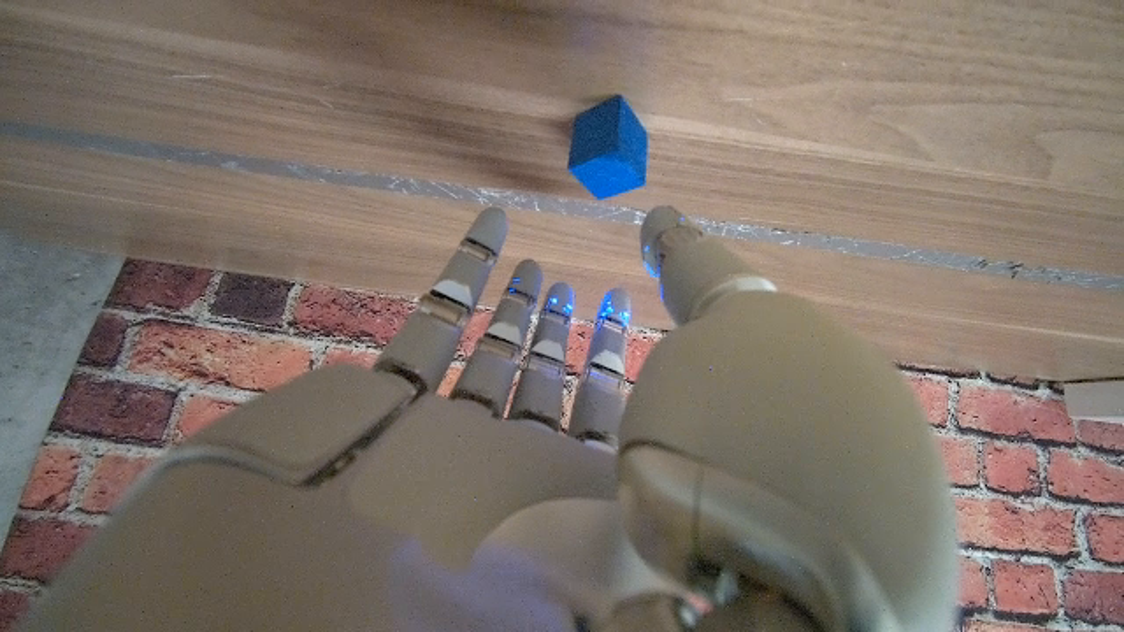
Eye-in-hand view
Measured across, the blue block comes to 38 millimeters.
Along the camera's viewing axis, the blue block is 159 millimeters out.
